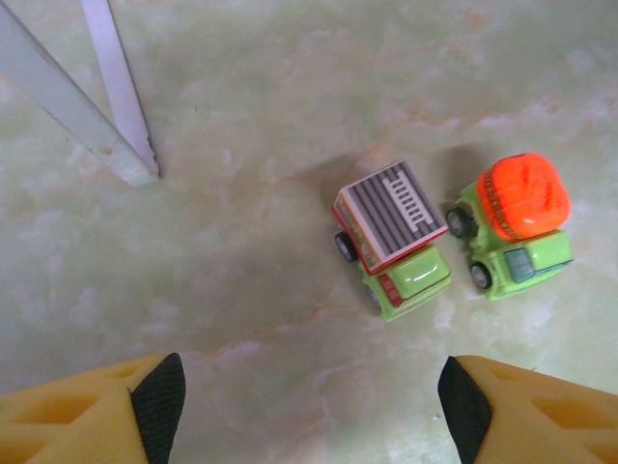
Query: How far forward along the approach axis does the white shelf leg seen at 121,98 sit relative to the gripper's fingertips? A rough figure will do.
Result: 4 in
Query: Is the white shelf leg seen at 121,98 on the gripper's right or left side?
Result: left
